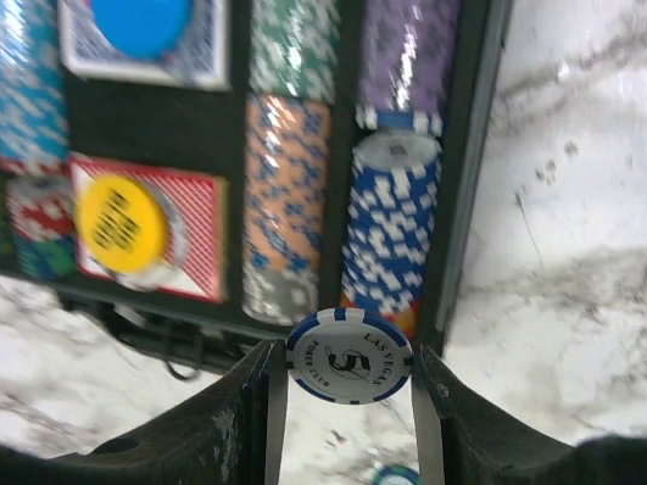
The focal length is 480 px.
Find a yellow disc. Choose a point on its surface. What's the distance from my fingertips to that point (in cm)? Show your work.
Where the fingertips would meet: pixel (354, 358), depth ~ 14.9 cm
Yellow disc: pixel (121, 219), depth ~ 23.7 cm
Ahead = object depth - fingertip depth = 23.7 - 14.9 = 8.8 cm
Right of the fingertips ~ -12.0 cm
Down from the fingertips ~ -5.7 cm
Straight-line distance = sqrt(ahead**2 + right**2 + down**2) = sqrt(8.8**2 + (-12.0)**2 + (-5.7)**2) = 15.9 cm
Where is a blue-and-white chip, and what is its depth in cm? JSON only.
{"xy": [349, 356], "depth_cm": 14.7}
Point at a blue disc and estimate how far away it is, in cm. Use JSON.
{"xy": [143, 29], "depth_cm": 20.6}
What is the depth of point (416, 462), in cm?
32.1
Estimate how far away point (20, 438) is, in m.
0.431
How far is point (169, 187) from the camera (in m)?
0.240
